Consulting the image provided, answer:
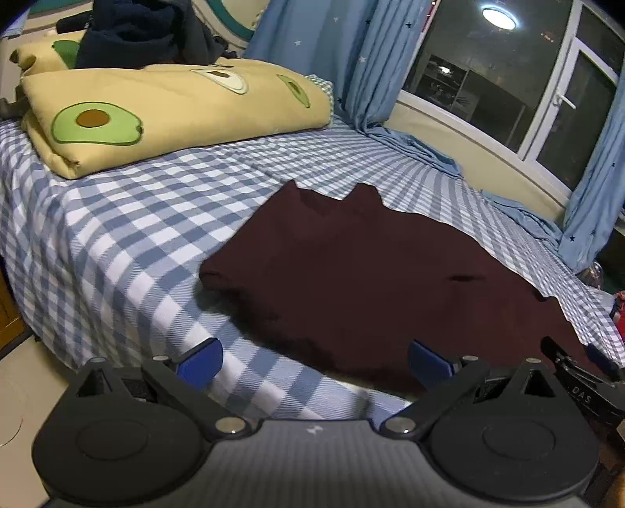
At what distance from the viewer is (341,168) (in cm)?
61.8

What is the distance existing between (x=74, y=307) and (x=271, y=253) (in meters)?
0.233

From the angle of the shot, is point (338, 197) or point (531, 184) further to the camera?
point (531, 184)

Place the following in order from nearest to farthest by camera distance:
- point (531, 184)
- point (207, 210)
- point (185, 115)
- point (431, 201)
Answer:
point (207, 210)
point (185, 115)
point (431, 201)
point (531, 184)

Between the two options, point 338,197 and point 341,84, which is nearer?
point 338,197

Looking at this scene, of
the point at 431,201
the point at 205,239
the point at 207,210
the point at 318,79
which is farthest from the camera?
the point at 318,79

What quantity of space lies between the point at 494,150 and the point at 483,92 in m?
0.362

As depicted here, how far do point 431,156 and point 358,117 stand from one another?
0.410 meters

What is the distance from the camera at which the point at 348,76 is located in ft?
4.068

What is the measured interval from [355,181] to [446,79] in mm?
1300

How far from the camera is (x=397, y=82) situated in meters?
1.159

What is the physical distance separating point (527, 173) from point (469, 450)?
1735mm

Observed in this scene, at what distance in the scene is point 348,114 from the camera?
4.293ft

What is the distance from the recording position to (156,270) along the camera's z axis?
20.0cm

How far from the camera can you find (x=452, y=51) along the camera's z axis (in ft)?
3.789

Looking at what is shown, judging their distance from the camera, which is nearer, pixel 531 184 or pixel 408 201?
pixel 408 201

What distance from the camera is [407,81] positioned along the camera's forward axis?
1.333 meters

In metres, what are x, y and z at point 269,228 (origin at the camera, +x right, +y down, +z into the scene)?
(-0.045, -0.040, 0.267)

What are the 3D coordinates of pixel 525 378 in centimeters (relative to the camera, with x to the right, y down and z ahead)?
(6.9, 3.6, 7.2)

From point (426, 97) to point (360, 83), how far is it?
444mm

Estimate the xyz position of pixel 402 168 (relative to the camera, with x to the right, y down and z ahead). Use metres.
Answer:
(0.292, -0.351, 0.914)

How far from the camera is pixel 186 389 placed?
73mm

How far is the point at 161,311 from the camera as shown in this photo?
18.1cm
